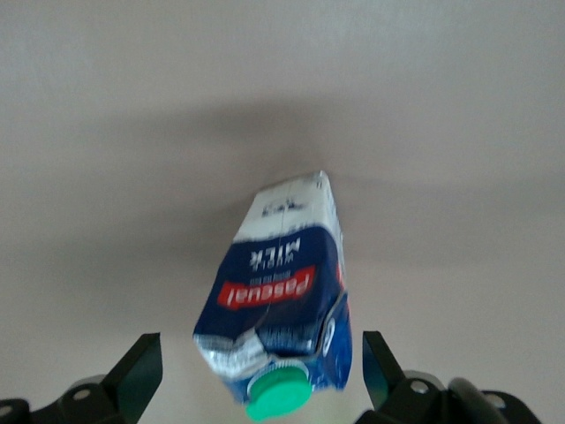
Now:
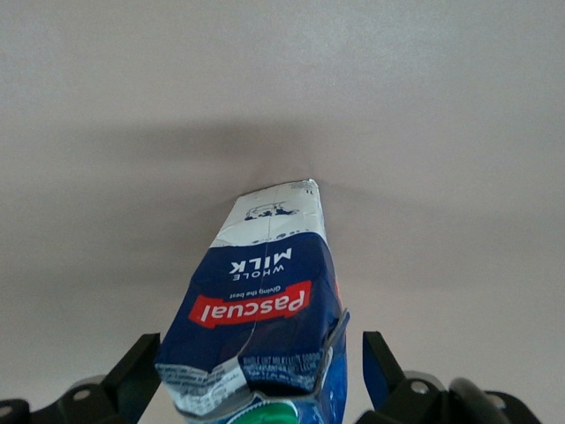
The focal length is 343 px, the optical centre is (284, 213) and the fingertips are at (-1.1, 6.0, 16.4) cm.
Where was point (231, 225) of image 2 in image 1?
[251, 219]
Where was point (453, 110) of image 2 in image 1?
[453, 96]
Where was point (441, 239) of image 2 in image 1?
[449, 220]
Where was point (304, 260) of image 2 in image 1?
[310, 249]
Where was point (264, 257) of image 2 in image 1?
[278, 247]
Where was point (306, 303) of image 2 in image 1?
[310, 286]
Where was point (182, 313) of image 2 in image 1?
[212, 297]
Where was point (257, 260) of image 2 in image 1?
[272, 249]
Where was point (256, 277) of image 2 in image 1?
[271, 267]
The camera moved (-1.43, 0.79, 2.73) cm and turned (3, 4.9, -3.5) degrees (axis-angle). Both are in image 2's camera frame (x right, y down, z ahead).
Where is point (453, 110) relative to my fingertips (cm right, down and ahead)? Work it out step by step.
Match in image 1: (453, 96)
Lens distortion: small
With the camera's turn undone = (453, 96) rotated by (-3, -4.9, 3.5) degrees = (422, 129)
Shift in x = 422 − 453 = -31 px
Pixels from centre = 422 − 284 = 138 px
Depth = (focal length × move right − pixels from centre × move ahead) ÷ shift = (343 × (-1.43) − 138 × 2.73) ÷ (-31) = (-490.49 − 376.74) ÷ (-31) = -867.23 ÷ (-31) = 28.0 cm
Right of the camera = (x − centre x) × depth ÷ focal length = (453 − 284) × 28.0 ÷ 343 = 13.8 cm
Down from the camera = (y − centre y) × depth ÷ focal length = (110 − 213) × 28.0 ÷ 343 = -8.4 cm
From the fingertips = (right, down, depth) − fingertips = (13.8, -8.4, 28.0) − (-1.1, 6.0, 16.4) = (14.9, -14.4, 11.6) cm
Between the fingers? no
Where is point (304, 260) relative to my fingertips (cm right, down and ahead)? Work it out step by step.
Match in image 1: (310, 249)
Lens distortion: small
With the camera's turn undone = (310, 249) rotated by (-3, -4.9, 3.5) degrees = (278, 268)
Shift in x = 278 − 304 = -26 px
Pixels from centre = 278 − 284 = -6 px
Depth = (focal length × move right − pixels from centre × move ahead) ÷ shift = (343 × (-1.43) − (-6) × 2.73) ÷ (-26) = (-490.49 − (-16.38)) ÷ (-26) = -474.11 ÷ (-26) = 18.2 cm
Right of the camera = (x − centre x) × depth ÷ focal length = (304 − 284) × 18.2 ÷ 343 = 1.1 cm
Down from the camera = (y − centre y) × depth ÷ focal length = (260 − 213) × 18.2 ÷ 343 = 2.5 cm
From the fingertips = (right, down, depth) − fingertips = (1.1, 2.5, 18.2) − (-1.1, 6.0, 16.4) = (2.2, -3.5, 1.8) cm
Between the fingers? no
